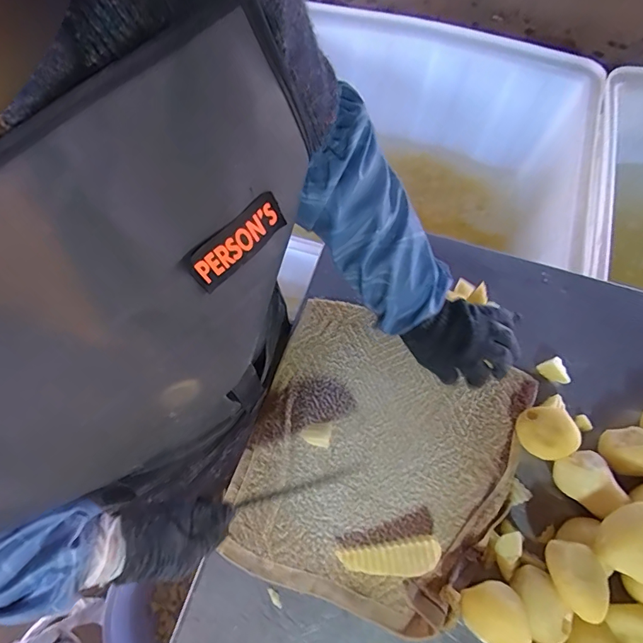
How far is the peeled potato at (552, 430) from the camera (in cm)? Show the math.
Edge pixels: (515, 433), (580, 433)
Real span ≈ 7.6 cm
Span in the image = 580 - 515 = 65 px
Focal length ≈ 430 px
Depth = focal length * real span / span in the image = 430 * 7.6 / 65 = 50.3 cm
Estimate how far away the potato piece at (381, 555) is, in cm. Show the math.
Edge pixels: (343, 566), (441, 550)
Real span ≈ 10.8 cm
Span in the image = sqrt((441 - 343)^2 + (566 - 550)^2) = 99 px
Depth = focal length * real span / span in the image = 430 * 10.8 / 99 = 46.9 cm
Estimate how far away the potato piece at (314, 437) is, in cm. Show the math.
Edge pixels: (300, 435), (331, 435)
Real span ≈ 3.9 cm
Span in the image = 331 - 300 = 31 px
Depth = focal length * real span / span in the image = 430 * 3.9 / 31 = 54.1 cm
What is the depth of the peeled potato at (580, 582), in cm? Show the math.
Edge pixels: (558, 539), (600, 623)
Real span ≈ 9.4 cm
Span in the image = sqrt((600 - 558)^2 + (623 - 539)^2) = 94 px
Depth = focal length * real span / span in the image = 430 * 9.4 / 94 = 43.0 cm
